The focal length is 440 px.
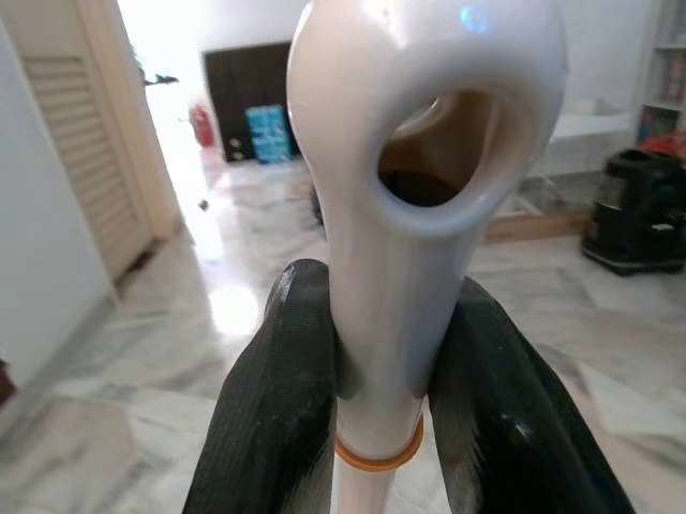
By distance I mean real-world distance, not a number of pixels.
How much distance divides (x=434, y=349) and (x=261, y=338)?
0.096ft

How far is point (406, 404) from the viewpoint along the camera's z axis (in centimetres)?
8.6

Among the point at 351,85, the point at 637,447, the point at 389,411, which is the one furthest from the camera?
the point at 637,447

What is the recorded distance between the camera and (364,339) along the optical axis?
7.1 cm

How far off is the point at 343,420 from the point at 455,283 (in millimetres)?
44

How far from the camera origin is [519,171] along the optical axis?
0.062m

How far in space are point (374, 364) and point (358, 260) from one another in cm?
2.2

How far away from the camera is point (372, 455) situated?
10.1cm

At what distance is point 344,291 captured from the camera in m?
0.068

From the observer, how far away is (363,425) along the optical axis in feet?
0.301

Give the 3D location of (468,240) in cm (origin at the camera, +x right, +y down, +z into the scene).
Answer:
(1.7, -0.2, 6.2)

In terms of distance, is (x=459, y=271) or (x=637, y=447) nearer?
(x=459, y=271)

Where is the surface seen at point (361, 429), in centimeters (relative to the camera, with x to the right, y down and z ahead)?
(0.3, 3.7, 9.3)

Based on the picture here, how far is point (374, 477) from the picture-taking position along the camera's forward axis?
111mm

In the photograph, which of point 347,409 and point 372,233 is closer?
point 372,233

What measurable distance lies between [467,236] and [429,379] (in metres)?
0.035

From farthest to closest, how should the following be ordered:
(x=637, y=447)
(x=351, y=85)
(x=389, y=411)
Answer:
(x=637, y=447) → (x=389, y=411) → (x=351, y=85)

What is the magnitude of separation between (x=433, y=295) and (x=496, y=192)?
0.017 metres

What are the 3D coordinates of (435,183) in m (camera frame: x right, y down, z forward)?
(0.013, -0.011, 0.065)

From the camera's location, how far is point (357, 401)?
8.5 centimetres

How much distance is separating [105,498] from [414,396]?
115.8 cm

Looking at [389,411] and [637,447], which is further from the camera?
[637,447]

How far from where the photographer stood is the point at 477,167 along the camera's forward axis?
0.205ft
